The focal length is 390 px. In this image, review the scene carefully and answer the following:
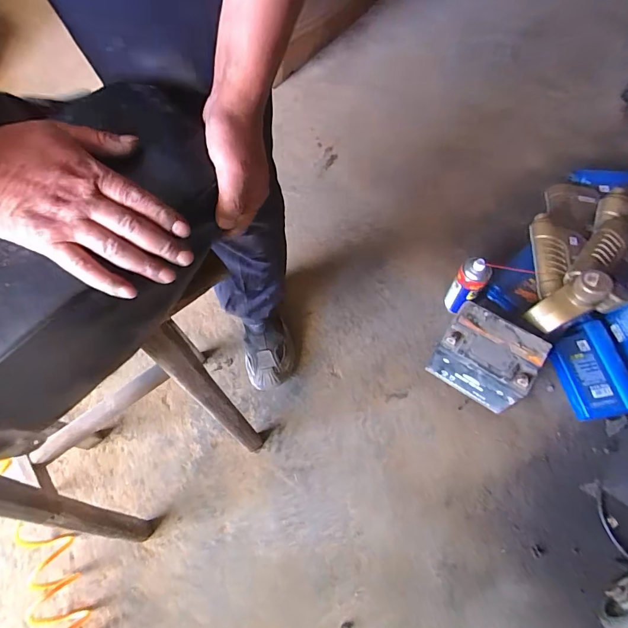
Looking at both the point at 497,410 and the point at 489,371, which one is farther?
the point at 497,410

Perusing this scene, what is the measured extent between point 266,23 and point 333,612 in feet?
2.93

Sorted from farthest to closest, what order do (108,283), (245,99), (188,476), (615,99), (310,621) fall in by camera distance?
(615,99)
(188,476)
(310,621)
(245,99)
(108,283)

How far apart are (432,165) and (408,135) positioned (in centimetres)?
20.4

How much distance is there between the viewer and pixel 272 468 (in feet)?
2.74

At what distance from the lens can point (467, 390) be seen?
34.39 inches

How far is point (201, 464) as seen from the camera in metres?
0.85

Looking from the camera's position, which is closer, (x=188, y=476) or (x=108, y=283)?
(x=108, y=283)

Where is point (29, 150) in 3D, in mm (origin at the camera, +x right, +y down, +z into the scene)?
(-220, -126, 304)

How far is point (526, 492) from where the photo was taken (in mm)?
802

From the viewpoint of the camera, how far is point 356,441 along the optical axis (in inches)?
33.75

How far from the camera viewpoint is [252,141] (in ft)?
1.27

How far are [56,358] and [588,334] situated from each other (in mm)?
1007

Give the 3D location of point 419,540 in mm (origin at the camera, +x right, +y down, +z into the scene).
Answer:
(206, 441, 767)

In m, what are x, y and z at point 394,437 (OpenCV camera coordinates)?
(0.175, 0.268, 0.854)

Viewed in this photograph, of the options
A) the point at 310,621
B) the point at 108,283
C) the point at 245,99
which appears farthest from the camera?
the point at 310,621

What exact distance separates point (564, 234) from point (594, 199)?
0.519 ft

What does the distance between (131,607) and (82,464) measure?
29.9 centimetres

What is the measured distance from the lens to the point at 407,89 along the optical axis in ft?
5.55

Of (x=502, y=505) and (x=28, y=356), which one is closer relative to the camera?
(x=28, y=356)

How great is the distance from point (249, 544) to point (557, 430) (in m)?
0.70

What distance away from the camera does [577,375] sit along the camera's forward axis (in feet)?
2.84

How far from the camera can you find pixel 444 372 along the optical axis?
877mm
